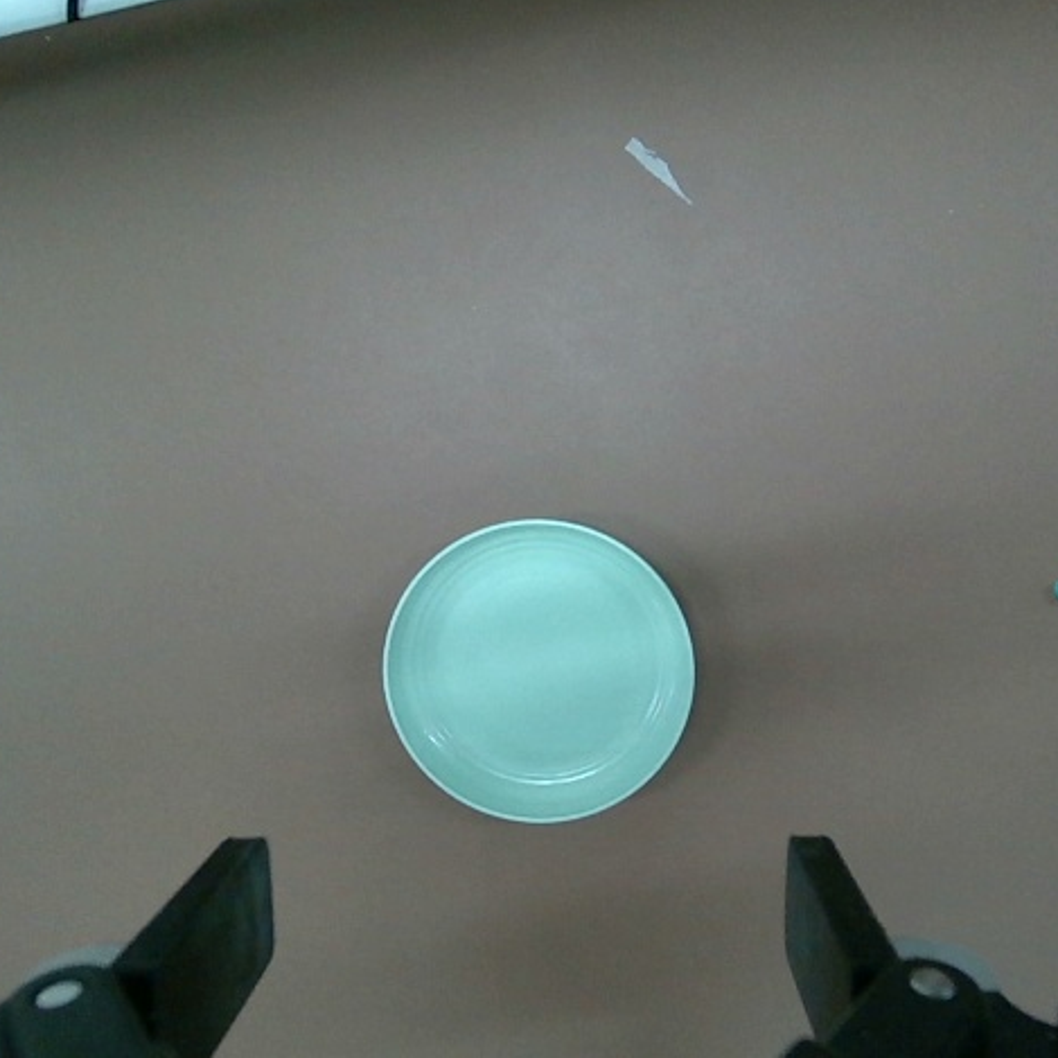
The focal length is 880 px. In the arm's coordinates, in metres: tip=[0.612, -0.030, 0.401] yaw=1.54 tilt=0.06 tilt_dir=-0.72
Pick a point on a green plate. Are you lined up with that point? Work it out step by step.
Green plate: pixel (538, 650)
Spot straight below the gripper: (595, 540)
Error right in the picture ≈ -0.040 m
Error up in the picture ≈ -0.075 m
Picture right, in the arm's axes = (cos(yaw), sin(yaw)) = (cos(1.54), sin(1.54)) = (0.031, 1.000)
Picture up, in the arm's axes = (-sin(yaw), cos(yaw)) = (-1.000, 0.031)
Move = error right · picture right + error up · picture up = -0.040 · (0.031, 1.000) + (-0.075) · (-1.000, 0.031) = (0.074, -0.042) m
New position = tip + move = (0.612, -0.030) + (0.074, -0.042) = (0.686, -0.072) m
Distance to move = √(0.074² + (-0.042)²) = 0.085 m
Lined up (within 0.02 m)? 0.085 ≥ 0.02, so no
